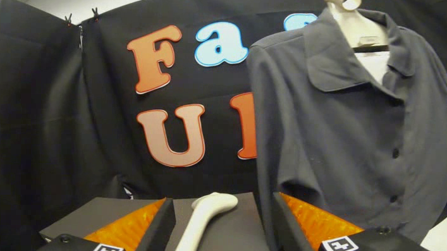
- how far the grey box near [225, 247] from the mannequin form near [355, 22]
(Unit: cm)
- 54.8 cm
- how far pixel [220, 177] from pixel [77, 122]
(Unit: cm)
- 79.1 cm
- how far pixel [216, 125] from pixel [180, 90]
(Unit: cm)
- 25.3 cm
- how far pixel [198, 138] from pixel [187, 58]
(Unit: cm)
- 44.4 cm
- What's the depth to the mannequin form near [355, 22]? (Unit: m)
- 0.291 m
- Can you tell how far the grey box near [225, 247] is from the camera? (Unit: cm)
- 32.6 cm
